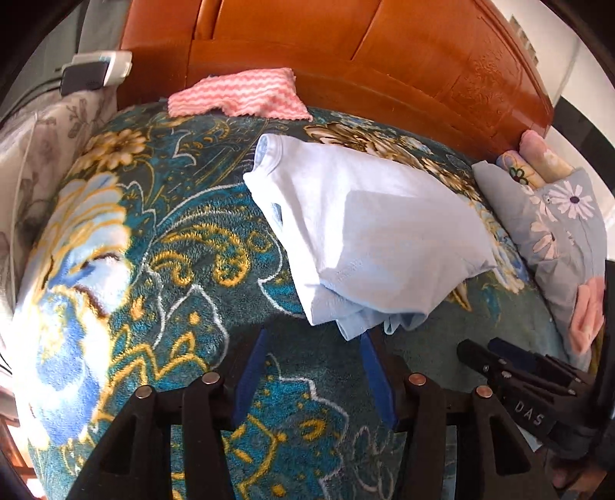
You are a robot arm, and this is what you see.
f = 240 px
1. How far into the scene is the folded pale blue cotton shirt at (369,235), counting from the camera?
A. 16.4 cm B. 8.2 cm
A
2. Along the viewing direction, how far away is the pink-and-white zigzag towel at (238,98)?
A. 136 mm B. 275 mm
B
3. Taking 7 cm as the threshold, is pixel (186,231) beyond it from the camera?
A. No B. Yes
B
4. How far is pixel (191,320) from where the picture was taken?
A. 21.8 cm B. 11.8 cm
B
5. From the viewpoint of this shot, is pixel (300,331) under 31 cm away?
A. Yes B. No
A
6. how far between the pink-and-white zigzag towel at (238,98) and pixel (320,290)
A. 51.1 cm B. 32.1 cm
B
